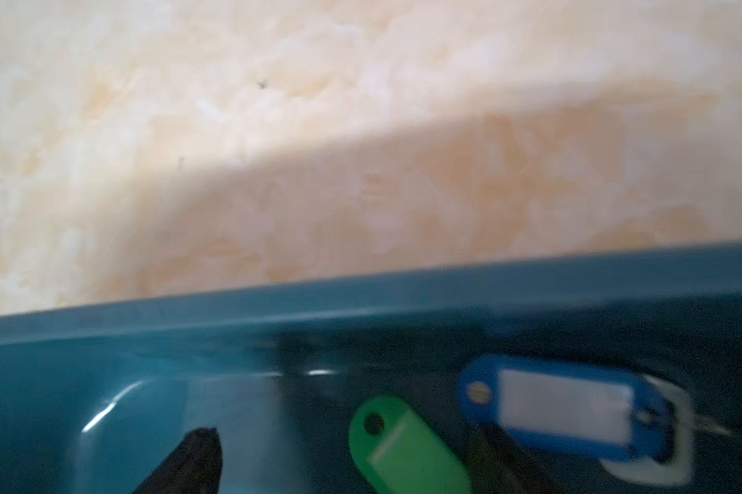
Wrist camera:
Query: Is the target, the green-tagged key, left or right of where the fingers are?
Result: The side of the gripper that the green-tagged key is on is the right.
